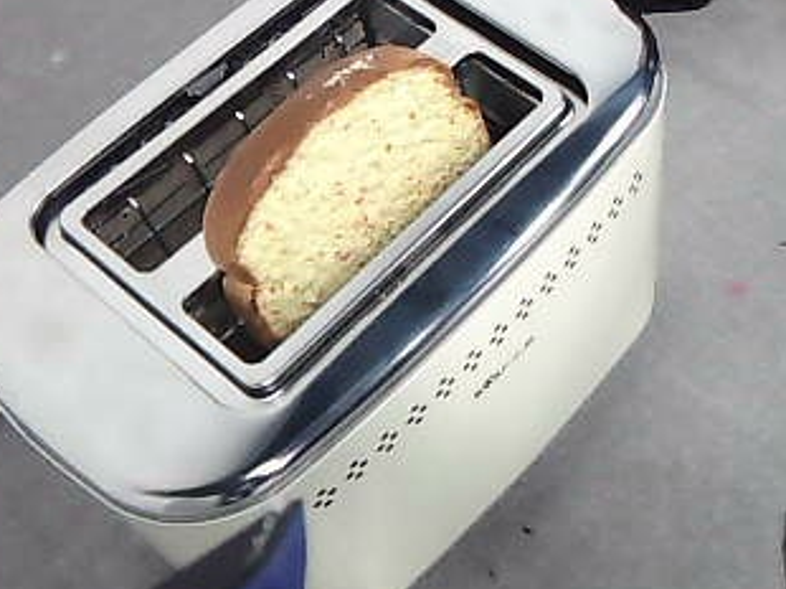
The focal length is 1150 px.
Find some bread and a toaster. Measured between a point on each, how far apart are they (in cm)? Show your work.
Bread: at (373, 135), depth ≈ 37.2 cm
Toaster: at (391, 417), depth ≈ 37.6 cm
Offset across the image ≈ 9.2 cm
Depth offset = 37.6 - 37.2 = 0.4 cm
Straight-line distance = sqrt(offset across the image^2 + depth offset^2) = sqrt(9.2^2 + 0.4^2) = 9.2 cm
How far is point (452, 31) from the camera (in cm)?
43.3
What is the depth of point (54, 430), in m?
0.36
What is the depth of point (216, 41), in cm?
44.1
